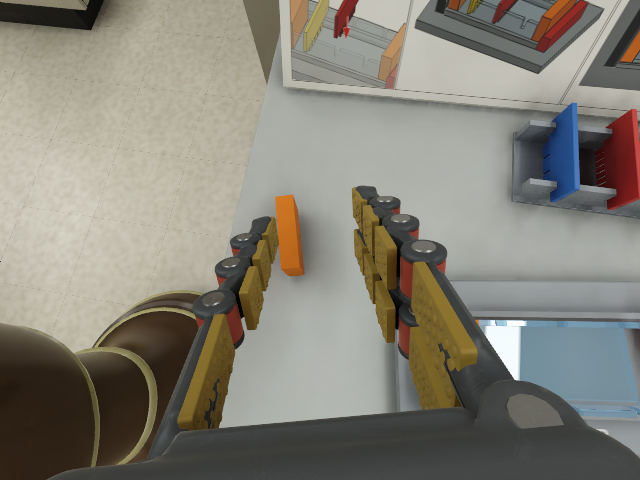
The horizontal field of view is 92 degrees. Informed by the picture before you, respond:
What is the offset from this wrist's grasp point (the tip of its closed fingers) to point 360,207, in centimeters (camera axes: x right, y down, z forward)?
(2.2, -1.7, -1.3)

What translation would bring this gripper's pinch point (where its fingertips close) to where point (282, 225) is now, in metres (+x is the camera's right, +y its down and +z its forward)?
(-0.027, -0.012, 0.069)

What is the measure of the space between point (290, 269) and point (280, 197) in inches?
2.24

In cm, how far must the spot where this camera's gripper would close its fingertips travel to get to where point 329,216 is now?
11.6

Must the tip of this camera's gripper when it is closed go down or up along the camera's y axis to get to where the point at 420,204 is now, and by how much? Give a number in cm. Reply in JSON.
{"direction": "up", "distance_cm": 3.3}

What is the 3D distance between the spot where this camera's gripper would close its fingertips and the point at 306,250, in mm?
108

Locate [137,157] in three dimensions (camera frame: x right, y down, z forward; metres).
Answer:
(-0.754, -0.341, 1.287)

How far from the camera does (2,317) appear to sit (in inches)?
45.11

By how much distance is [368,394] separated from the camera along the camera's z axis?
0.245 metres

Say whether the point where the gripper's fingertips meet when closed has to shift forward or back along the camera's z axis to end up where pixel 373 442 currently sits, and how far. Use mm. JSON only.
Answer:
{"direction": "back", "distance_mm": 121}

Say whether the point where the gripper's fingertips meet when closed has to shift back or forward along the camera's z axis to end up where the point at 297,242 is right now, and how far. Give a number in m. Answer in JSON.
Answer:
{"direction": "forward", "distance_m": 0.066}

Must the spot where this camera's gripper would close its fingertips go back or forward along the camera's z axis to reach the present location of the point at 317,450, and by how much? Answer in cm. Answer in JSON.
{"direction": "back", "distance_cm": 12.2}

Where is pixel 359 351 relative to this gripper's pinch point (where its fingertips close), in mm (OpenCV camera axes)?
(34, 90, 84)

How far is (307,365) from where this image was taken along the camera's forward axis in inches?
9.93

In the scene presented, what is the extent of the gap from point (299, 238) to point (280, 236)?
0.080 feet

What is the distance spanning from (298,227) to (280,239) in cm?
2.9

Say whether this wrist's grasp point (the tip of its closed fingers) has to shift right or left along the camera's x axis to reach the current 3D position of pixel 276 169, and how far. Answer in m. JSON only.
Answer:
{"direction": "left", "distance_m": 0.039}

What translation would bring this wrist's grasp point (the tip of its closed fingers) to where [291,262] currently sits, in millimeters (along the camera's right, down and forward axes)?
(-19, 16, 62)

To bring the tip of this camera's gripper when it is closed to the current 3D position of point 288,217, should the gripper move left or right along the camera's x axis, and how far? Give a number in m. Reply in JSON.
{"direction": "left", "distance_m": 0.022}

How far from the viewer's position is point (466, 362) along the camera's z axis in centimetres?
6.5
